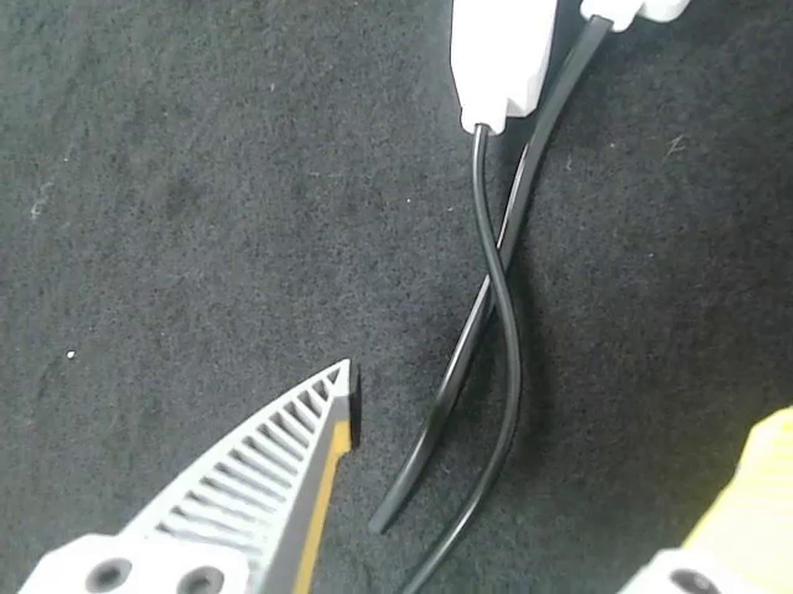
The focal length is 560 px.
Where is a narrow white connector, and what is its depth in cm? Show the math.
Pixel: (502, 37)
Endpoints: (452, 66), (547, 66)
Size in pixels = 547 - 452 = 95 px
Physical size ≈ 2.1 cm
Depth = focal length · physical size / size in pixels = 560 · 2.1 / 95 = 12.4 cm
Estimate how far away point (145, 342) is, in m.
0.17
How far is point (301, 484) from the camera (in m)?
0.09
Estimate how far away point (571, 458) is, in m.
0.13
